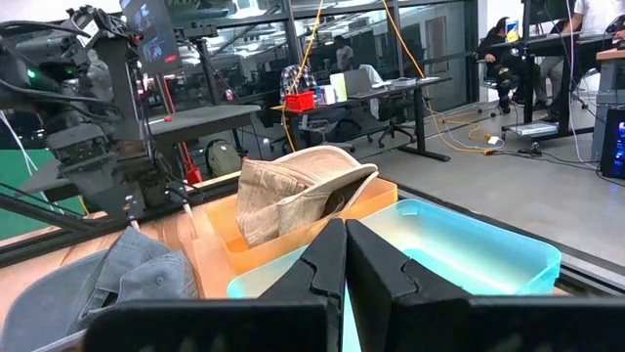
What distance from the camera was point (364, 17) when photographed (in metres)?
4.547

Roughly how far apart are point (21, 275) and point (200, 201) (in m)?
0.333

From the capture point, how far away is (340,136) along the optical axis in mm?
3908

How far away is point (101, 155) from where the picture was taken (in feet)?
1.329

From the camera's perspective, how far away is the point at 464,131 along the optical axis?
4.290 meters

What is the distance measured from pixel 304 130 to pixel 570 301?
331.6 centimetres

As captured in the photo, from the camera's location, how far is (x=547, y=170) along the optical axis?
2883 mm

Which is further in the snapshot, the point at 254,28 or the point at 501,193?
the point at 254,28

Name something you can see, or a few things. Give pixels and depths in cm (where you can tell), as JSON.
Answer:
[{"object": "teal bin", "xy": [469, 248], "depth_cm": 36.0}, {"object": "tan hat", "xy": [293, 191]}]

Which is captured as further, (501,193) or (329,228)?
(501,193)

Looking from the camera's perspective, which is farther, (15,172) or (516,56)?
(516,56)

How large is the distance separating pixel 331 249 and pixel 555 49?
407.1 centimetres

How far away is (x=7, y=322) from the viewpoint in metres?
0.350

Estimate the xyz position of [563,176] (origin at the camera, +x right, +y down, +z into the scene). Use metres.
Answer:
(2.117, 0.009, 2.730)

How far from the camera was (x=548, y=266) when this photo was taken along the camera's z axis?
26.7cm

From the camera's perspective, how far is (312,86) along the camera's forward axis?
9.472 ft

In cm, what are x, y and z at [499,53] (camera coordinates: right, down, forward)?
(199.1, -135.1, 349.1)

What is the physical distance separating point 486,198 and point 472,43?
4039 mm
